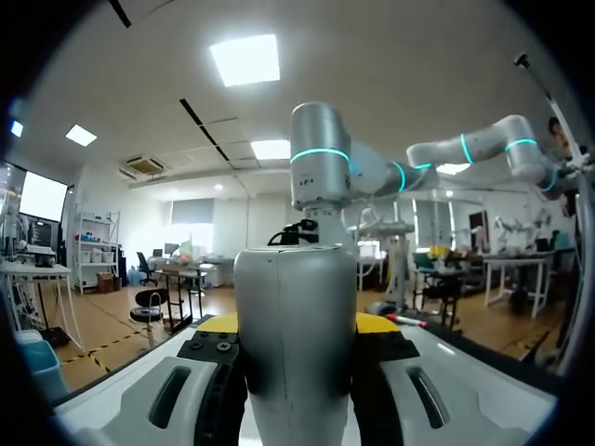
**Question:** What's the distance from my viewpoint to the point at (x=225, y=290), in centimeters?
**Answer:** 467.7 cm.

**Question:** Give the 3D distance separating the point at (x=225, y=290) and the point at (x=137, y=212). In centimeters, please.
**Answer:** 315.5 cm.

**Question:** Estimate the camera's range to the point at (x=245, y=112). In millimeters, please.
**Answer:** 2091 mm.

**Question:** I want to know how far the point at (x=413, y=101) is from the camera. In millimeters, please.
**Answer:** 1702 mm.

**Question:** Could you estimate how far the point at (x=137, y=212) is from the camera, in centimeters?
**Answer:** 371.0 cm.

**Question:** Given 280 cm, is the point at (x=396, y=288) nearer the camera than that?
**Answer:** Yes.

